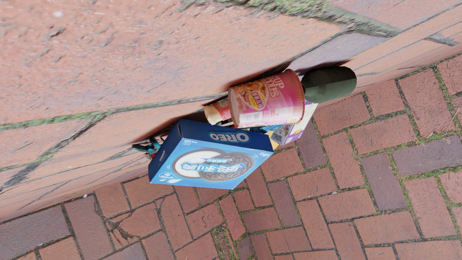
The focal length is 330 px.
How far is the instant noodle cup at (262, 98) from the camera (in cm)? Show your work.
Edges: (228, 98), (304, 98)
Real size parallel to the image plane ~ 13.0 cm
Size in pixels = 304 - 228 = 76 px
Distance from the camera = focal length * real size / size in pixels = 330 * 13.0 / 76 = 56.4 cm
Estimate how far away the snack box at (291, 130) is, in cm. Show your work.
Edges: (276, 142), (317, 104)
Real size parallel to the image plane ~ 15.1 cm
Size in pixels = sqrt((317 - 276)**2 + (142 - 104)**2) = 56 px
Distance from the camera = focal length * real size / size in pixels = 330 * 15.1 / 56 = 89.0 cm
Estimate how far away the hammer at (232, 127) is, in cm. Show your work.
Edges: (147, 152), (248, 128)
Real size parallel to the image plane ~ 30.1 cm
Size in pixels = sqrt((248 - 147)**2 + (152 - 128)**2) = 104 px
Distance from the camera = focal length * real size / size in pixels = 330 * 30.1 / 104 = 95.5 cm
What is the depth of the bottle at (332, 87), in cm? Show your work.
Edges: (303, 90), (356, 77)
Real size parallel to the image plane ~ 11.6 cm
Size in pixels = sqrt((356 - 303)**2 + (90 - 77)**2) = 55 px
Distance from the camera = focal length * real size / size in pixels = 330 * 11.6 / 55 = 69.6 cm
